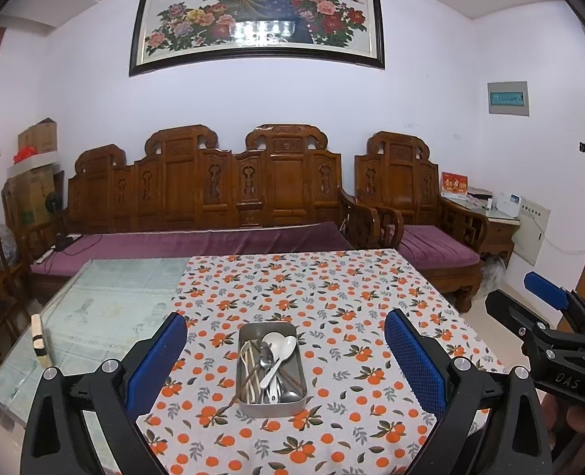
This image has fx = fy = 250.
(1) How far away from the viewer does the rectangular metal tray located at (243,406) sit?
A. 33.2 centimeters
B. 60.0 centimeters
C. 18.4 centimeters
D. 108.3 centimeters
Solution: A.
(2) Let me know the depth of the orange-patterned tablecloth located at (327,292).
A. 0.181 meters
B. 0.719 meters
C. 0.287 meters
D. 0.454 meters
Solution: B.
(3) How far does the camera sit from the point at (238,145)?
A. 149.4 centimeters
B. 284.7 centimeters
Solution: A.
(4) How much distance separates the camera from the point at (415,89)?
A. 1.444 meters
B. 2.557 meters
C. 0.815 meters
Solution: A.
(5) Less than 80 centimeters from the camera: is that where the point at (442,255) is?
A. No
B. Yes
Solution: A.
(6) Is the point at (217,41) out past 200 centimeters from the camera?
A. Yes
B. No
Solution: B.
